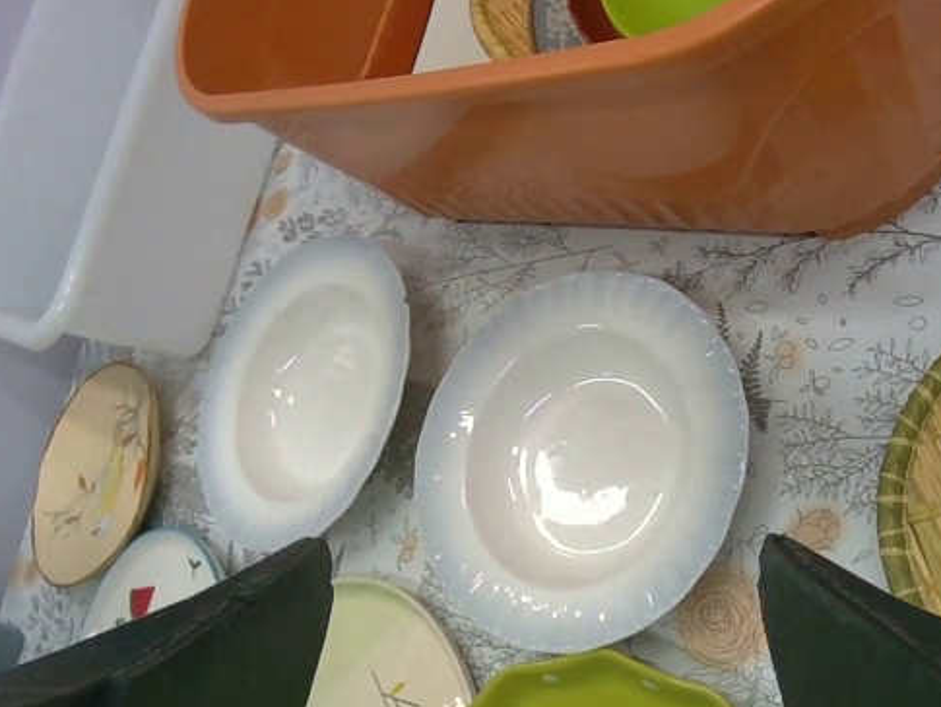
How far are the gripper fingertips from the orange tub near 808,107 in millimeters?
179 mm.
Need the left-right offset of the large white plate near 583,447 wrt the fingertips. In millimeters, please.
Right 16 mm.
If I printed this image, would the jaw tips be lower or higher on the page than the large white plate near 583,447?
Lower.
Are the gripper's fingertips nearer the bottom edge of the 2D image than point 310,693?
No.
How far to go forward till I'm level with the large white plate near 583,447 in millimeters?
169 mm.
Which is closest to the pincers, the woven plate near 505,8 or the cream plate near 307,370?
The woven plate.
